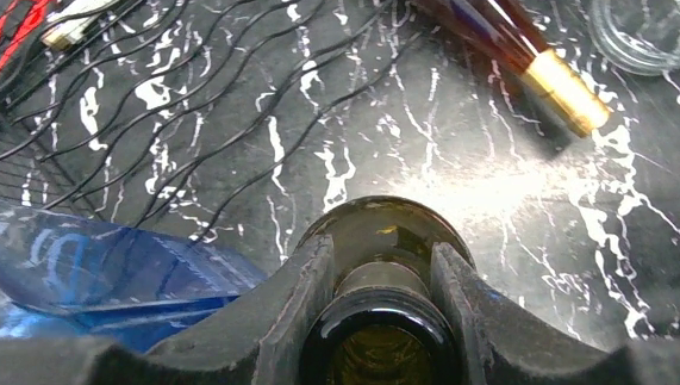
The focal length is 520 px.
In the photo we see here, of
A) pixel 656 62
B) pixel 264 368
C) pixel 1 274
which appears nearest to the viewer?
pixel 264 368

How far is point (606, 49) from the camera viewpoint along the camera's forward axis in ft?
1.263

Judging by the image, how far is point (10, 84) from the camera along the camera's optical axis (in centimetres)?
42.6

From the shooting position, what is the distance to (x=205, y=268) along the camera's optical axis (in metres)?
0.278

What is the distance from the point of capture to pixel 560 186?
0.380 m

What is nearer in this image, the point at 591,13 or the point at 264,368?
the point at 264,368

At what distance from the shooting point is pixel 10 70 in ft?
1.408

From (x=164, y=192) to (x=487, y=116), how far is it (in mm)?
258

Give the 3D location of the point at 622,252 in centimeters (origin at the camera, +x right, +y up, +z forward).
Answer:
(21.2, -4.5, 36.7)

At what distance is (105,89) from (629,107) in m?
0.419

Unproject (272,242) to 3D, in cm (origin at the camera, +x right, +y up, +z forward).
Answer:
(-5.0, -3.8, 39.7)

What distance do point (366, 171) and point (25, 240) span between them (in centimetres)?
26.5

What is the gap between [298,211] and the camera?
39.9 centimetres

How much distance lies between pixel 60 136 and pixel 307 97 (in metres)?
0.200

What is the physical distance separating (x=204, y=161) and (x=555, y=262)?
11.03 inches

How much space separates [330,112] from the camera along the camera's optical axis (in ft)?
1.343

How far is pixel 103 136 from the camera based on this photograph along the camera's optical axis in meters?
0.425

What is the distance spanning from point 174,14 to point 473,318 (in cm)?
42.0

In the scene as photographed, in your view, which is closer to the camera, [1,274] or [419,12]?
[1,274]

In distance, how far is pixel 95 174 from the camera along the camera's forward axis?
41.9cm

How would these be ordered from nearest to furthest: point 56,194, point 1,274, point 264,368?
1. point 264,368
2. point 1,274
3. point 56,194

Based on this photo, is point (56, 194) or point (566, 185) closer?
point (566, 185)

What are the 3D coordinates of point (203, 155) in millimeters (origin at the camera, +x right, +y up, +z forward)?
(-106, 29, 414)
